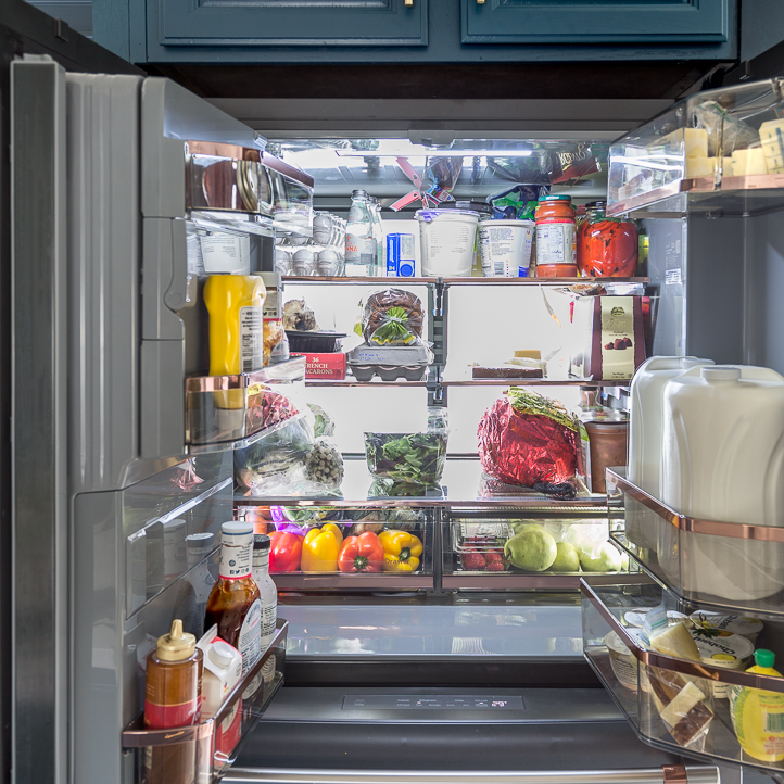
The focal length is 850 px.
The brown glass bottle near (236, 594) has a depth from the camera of 1118 millimetres.
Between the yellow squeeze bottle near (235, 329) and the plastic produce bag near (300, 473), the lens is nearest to the yellow squeeze bottle.
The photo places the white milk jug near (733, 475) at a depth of 983 millimetres.
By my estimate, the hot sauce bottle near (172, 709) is 937 millimetres from the camera.
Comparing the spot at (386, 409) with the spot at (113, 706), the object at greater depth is the spot at (386, 409).
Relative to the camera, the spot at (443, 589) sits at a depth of 1414 millimetres.
